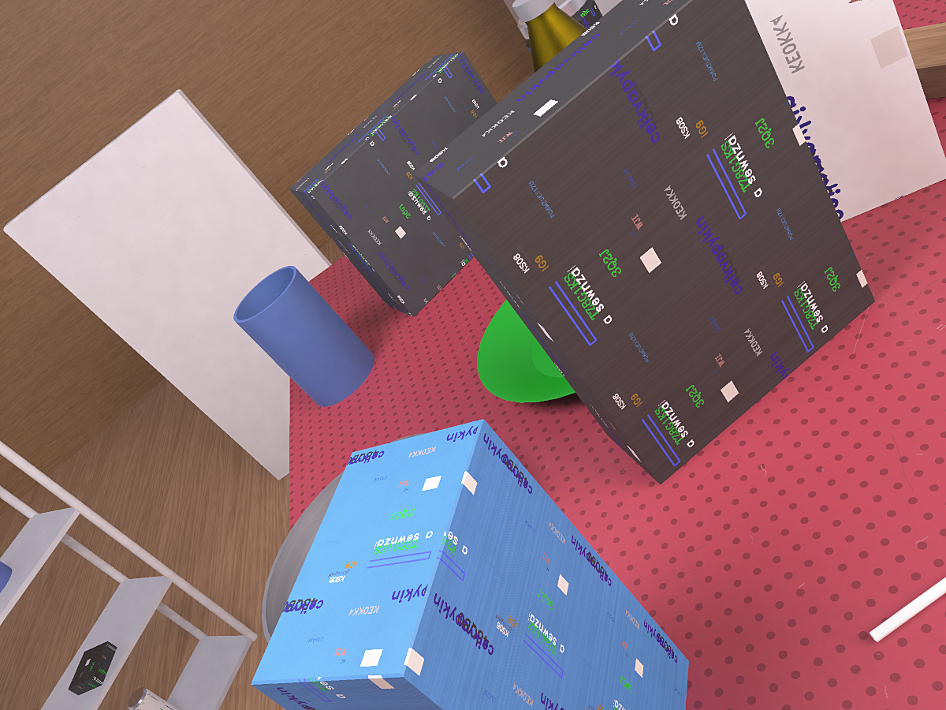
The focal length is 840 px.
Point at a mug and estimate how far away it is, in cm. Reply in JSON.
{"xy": [305, 336], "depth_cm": 70.8}
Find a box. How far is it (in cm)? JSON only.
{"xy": [460, 596], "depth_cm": 25.7}
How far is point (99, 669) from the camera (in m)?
1.743
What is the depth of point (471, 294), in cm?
74.5
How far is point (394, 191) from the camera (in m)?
0.740
